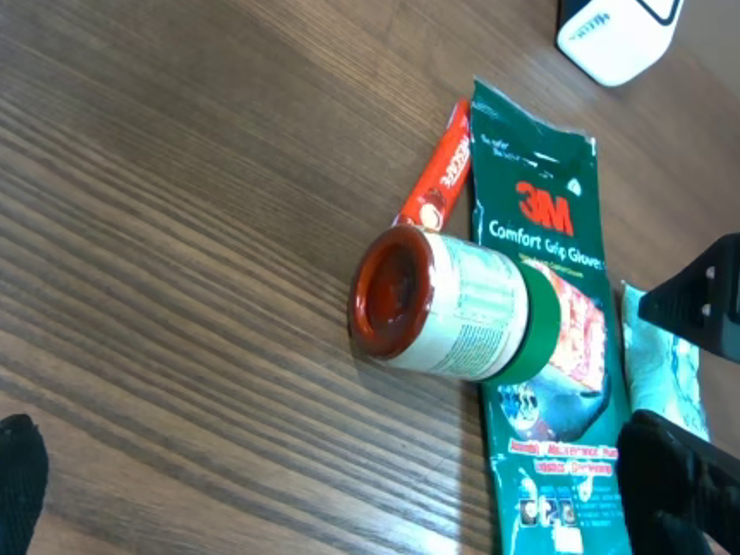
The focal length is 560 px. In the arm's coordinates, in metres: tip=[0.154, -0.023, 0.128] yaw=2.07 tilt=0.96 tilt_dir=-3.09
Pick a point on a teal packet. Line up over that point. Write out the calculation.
Teal packet: at (557, 414)
Spot straight below the gripper: (131, 453)
Error right in the picture ≈ 0.238 m
Error up in the picture ≈ 0.024 m
Picture right, in the arm's axes = (cos(yaw), sin(yaw)) = (cos(2.07), sin(2.07)) = (-0.479, 0.878)
Picture up, in the arm's axes = (-sin(yaw), cos(yaw)) = (-0.878, -0.479)
Move = error right × picture right + error up × picture up = 0.238 × (-0.479, 0.878) + 0.024 × (-0.878, -0.479) = (-0.135, 0.197) m
New position = tip + move = (0.154, -0.023) + (-0.135, 0.197) = (0.019, 0.174) m
Length of the move = √((-0.135)² + 0.197²) = 0.239 m
Lined up to begin with (within 0.02 m)? 0.239 ≥ 0.02, so no
